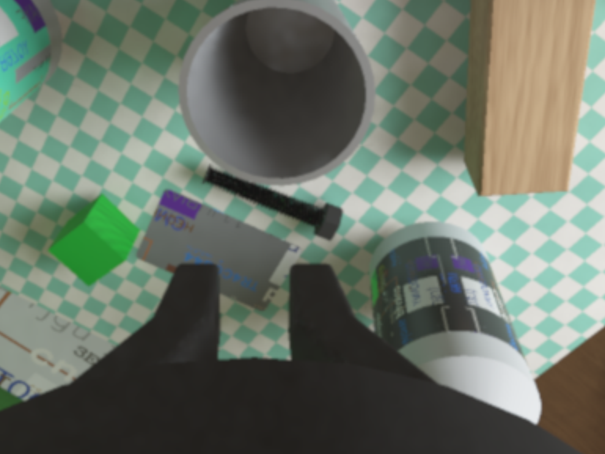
Which way is the block at pixel <95, 241> from the gripper, left or right?
Left, judging by the image.
Compute the distance along the gripper's forward axis from the finger tips to the bolt.
I'd say 19.4 centimeters.
For the next grasp on the cup, shift left or shift right?
Confirmed: right.
The gripper should point straight at the bottle at pixel <450, 314>. How far must it move in each in-plane direction?
Adjust 8.6 centimeters to the right and 7.7 centimeters down.
Project the fingertip-to-cup vector onto the approach axis: how long is it?
Close to 17.7 centimeters.
how do i move the hand so it points straight at the block at pixel <528, 62>, left/right and up/down
11.1 centimeters to the right and 2.9 centimeters up in the gripper frame.
Is the gap between the fingertips and the card smaller than 60 centimeters? Write 1 for yes and 0 for no.
1
